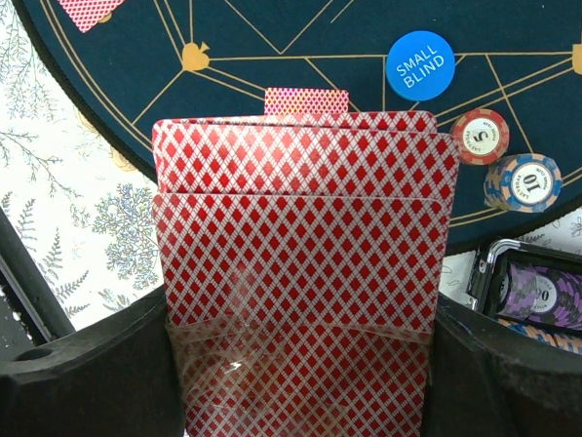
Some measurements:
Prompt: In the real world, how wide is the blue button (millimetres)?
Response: 50

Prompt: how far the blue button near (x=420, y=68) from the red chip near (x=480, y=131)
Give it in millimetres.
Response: 63

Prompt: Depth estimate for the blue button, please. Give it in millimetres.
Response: 308

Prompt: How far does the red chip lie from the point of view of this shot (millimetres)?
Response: 303

